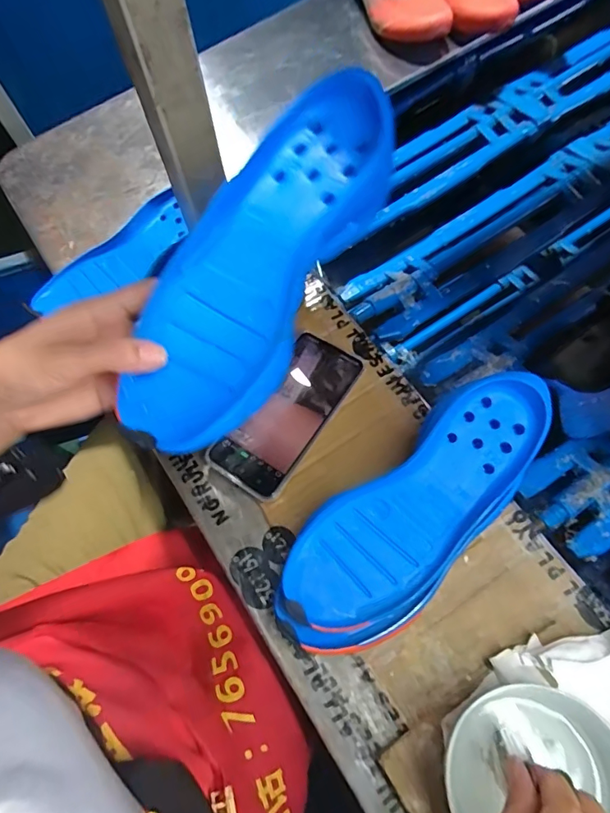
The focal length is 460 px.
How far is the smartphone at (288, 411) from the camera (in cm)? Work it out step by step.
Edges: (340, 349), (233, 482)
Physical size parallel to the image plane ≈ 15.8 cm
Size in pixels = √((340 − 233)² + (482 − 349)²) = 171 px
Depth = focal length × physical size ÷ size in pixels = 460 × 15.8 ÷ 171 = 42.5 cm
